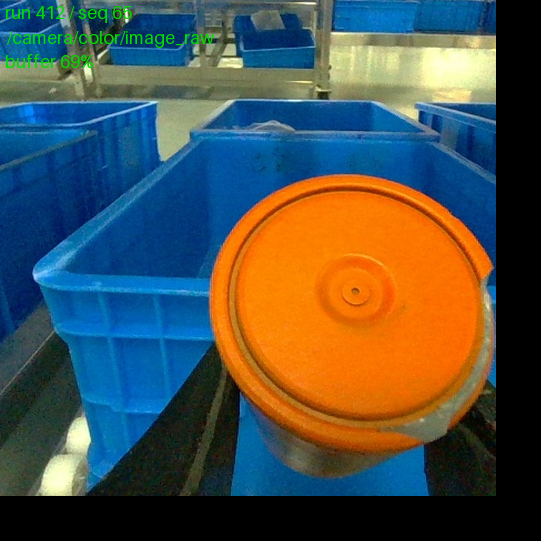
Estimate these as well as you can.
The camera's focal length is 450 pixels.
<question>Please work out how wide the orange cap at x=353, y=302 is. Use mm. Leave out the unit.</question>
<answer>41</answer>
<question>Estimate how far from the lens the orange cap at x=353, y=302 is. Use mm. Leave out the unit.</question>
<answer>64</answer>
